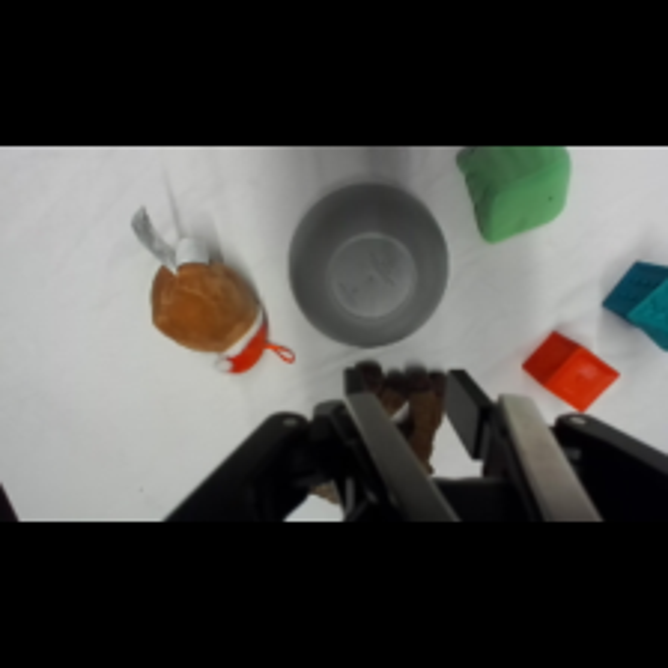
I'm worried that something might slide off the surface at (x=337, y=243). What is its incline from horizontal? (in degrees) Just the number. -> 25
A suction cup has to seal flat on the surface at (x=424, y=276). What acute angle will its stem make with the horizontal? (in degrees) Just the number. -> 57
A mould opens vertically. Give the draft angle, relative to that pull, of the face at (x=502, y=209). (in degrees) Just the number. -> 63
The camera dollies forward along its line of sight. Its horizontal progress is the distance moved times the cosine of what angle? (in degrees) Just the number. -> 74
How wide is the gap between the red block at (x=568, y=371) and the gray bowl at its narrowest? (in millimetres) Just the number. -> 135
